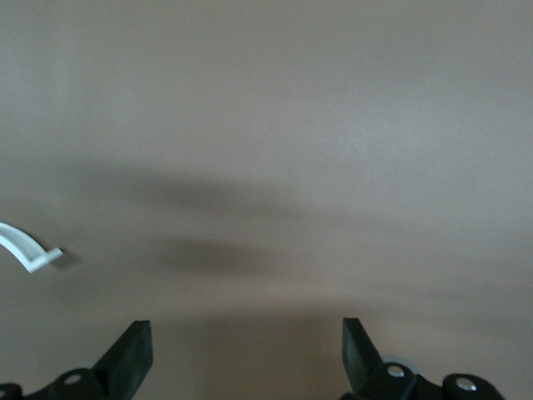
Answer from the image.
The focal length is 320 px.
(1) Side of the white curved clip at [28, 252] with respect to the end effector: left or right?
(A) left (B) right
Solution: A
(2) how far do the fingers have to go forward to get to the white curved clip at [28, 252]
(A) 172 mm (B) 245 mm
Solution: A
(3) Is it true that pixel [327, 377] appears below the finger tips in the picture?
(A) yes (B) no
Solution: A
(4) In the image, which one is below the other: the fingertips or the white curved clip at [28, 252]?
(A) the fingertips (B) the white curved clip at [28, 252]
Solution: A
